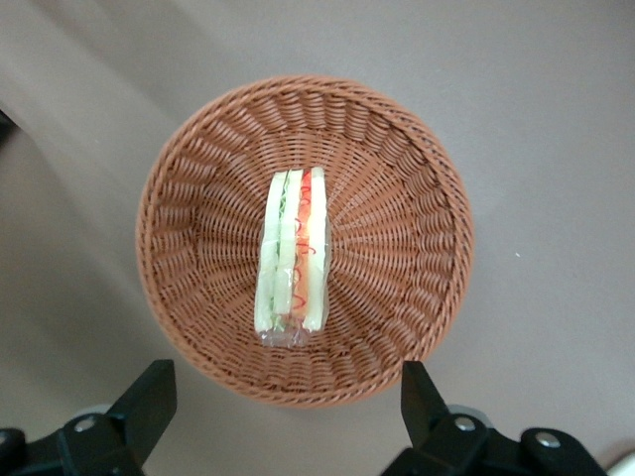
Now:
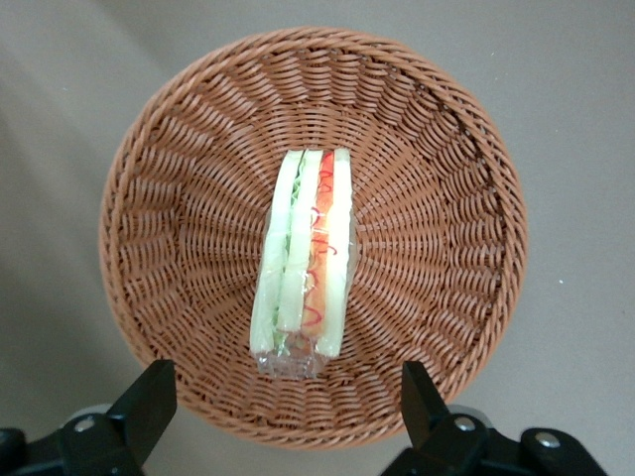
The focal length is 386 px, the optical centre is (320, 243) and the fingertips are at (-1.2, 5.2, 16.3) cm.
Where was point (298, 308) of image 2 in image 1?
[287, 296]
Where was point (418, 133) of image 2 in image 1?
[379, 146]
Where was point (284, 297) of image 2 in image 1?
[276, 289]
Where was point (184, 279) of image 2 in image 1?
[205, 282]
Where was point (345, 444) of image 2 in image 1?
[344, 401]
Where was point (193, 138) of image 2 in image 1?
[200, 170]
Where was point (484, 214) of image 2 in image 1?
[438, 207]
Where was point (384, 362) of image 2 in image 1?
[373, 334]
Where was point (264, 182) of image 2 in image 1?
[260, 199]
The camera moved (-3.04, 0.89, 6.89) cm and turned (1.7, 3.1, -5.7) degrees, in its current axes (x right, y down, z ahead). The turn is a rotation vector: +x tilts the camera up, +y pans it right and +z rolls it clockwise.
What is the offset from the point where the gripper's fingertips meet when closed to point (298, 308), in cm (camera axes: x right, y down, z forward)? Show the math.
Same point in image 1: (287, 296)
Lens distortion: small
Corrected for the turn = (287, 296) rotated by (-1.7, -3.1, 5.7) degrees = (260, 303)
Parallax in x = 260 - 298 = -38 px
Pixels from centre = 260 - 320 = -60 px
Depth = (focal length * move right - pixels from centre * move ahead) / parallax = (386 * (-3.04) - (-60) * 6.89) / (-38) = (-1173.44 - (-413.4)) / (-38) = -760.04 / (-38) = 20.0 cm
Right of the camera = (x - centre x) * depth / focal length = (298 - 320) * 20.0 / 386 = -1.1 cm
Down from the camera = (y - centre y) * depth / focal length = (308 - 243) * 20.0 / 386 = 3.4 cm
Offset = (right, down, depth) - fingertips = (-1.1, 3.4, 20.0) - (-1.2, 5.2, 16.3) = (0.1, -1.8, 3.7) cm
Would the fingertips close on that exact spot? no
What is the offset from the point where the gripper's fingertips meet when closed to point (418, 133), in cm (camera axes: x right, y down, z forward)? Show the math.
Same point in image 1: (379, 146)
Lens distortion: small
Corrected for the turn = (379, 146) rotated by (-1.7, -3.1, 5.7) degrees = (366, 164)
Parallax in x = 366 - 418 = -52 px
Pixels from centre = 366 - 320 = 46 px
Depth = (focal length * move right - pixels from centre * move ahead) / parallax = (386 * (-3.04) - 46 * 6.89) / (-52) = (-1173.44 - 316.94) / (-52) = -1490.38 / (-52) = 28.7 cm
Right of the camera = (x - centre x) * depth / focal length = (418 - 320) * 28.7 / 386 = 7.3 cm
Down from the camera = (y - centre y) * depth / focal length = (133 - 243) * 28.7 / 386 = -8.2 cm
Offset = (right, down, depth) - fingertips = (7.3, -8.2, 28.7) - (-1.2, 5.2, 16.3) = (8.5, -13.4, 12.4) cm
Would the fingertips close on that exact spot? no
